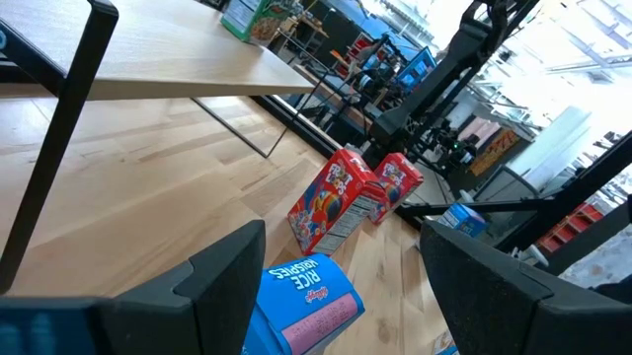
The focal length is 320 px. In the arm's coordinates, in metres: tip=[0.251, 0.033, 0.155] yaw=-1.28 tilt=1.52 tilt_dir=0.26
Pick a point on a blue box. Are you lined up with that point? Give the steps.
Blue box: at (307, 295)
Spot straight below the gripper: (275, 319)
Gap right in the picture ≈ 0.013 m
Gap up in the picture ≈ 0.019 m
Picture right, in the arm's axes = (cos(yaw), sin(yaw)) = (cos(-1.28), sin(-1.28)) = (0.287, -0.958)
Picture up, in the arm's axes = (-sin(yaw), cos(yaw)) = (0.958, 0.287)
Move = gap right * picture right + gap up * picture up = 0.013 * (0.287, -0.958) + 0.019 * (0.958, 0.287) = (0.022, -0.007) m
New position = tip + move = (0.251, 0.033) + (0.022, -0.007) = (0.273, 0.026) m
Distance to move = sqrt(0.022^2 + (-0.007)^2) = 0.023 m
Lined up (within 0.02 m)? 0.023 >= 0.02, so no
